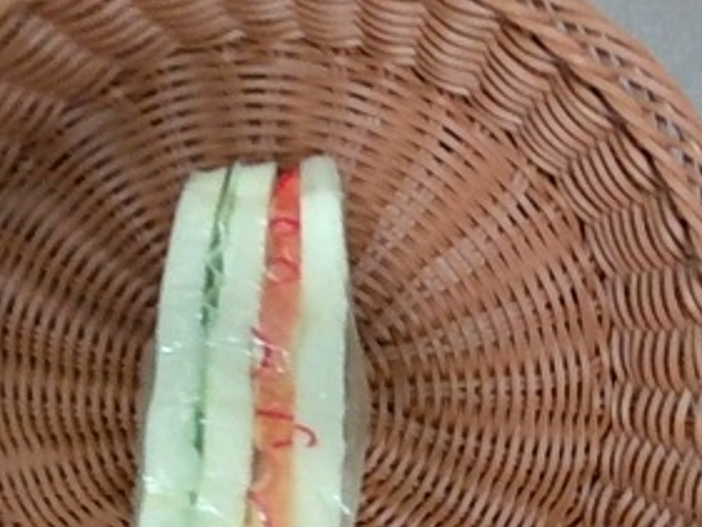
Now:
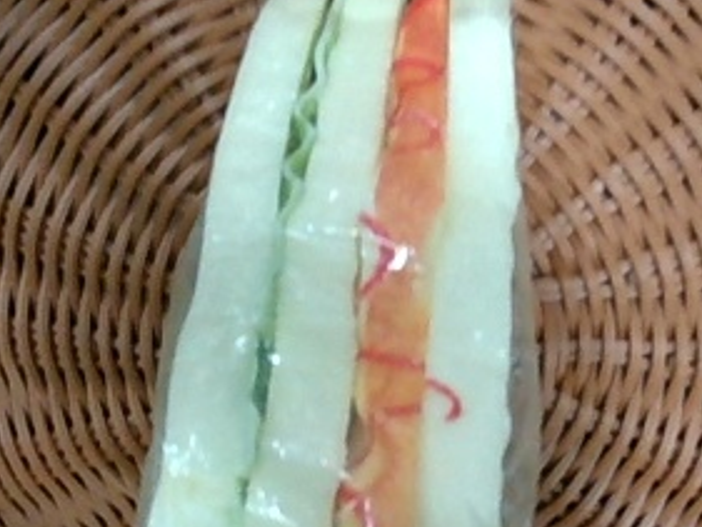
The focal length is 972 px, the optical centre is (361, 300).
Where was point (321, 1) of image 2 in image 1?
[220, 184]
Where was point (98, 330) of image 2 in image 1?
[92, 405]
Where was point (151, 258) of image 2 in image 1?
[124, 353]
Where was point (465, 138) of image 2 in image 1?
[312, 274]
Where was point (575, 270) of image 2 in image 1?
[407, 338]
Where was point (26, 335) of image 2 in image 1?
[41, 413]
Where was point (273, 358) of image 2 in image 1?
[204, 421]
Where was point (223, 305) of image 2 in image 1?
[173, 391]
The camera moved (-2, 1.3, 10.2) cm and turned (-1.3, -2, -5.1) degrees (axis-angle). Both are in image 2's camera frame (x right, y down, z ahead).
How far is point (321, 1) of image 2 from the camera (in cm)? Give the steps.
Same point in image 1: (220, 184)
Lens distortion: small
Without the rotation = (220, 184) rotated by (1.3, 2, 5.1) degrees = (266, 152)
Disparity in y = 152 - 1 = 151 px
Pixels from centre = 152 - 300 = -148 px
Depth = (focal length * move down - pixels from centre * move ahead) / disparity = (972 * 1.3 - (-148) * 10.2) / 151 = (1263.6 - (-1509.6)) / 151 = 2773.2 / 151 = 18.4 cm
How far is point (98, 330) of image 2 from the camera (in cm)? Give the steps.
Same point in image 1: (92, 405)
Lens distortion: small
Without the rotation = (92, 405) rotated by (1.3, 2, 5.1) degrees = (121, 359)
Disparity in y = 359 - 330 = 29 px
Pixels from centre = 359 - 300 = 59 px
Depth = (focal length * move down - pixels from centre * move ahead) / disparity = (972 * 1.3 - 59 * 10.2) / 29 = (1263.6 - 601.8) / 29 = 661.8 / 29 = 22.8 cm
